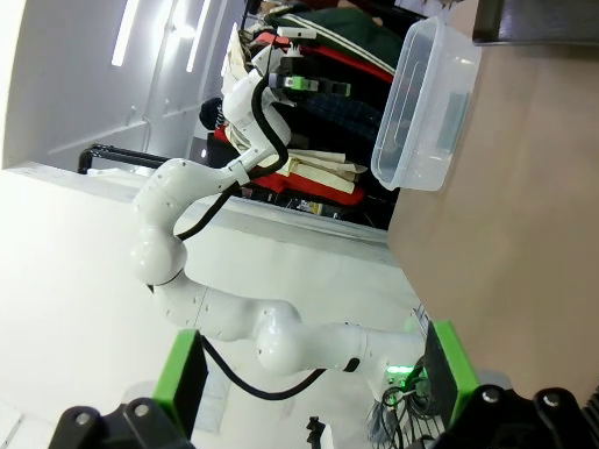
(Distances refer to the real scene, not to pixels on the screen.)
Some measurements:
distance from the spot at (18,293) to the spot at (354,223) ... 2.066 meters
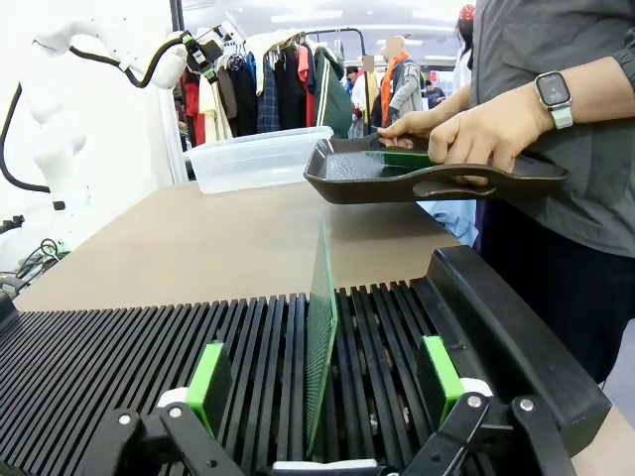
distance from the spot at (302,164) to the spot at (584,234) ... 0.563 meters
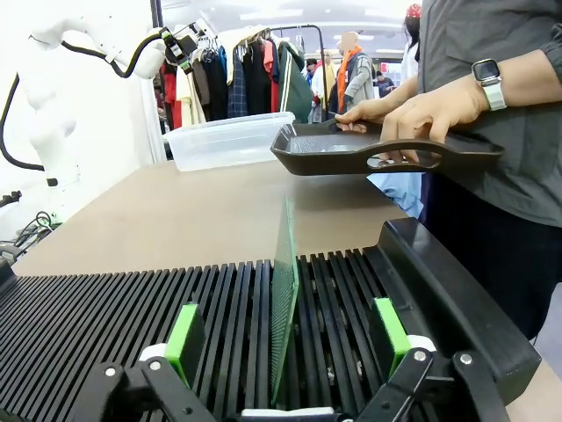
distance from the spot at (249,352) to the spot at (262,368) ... 0.015 meters
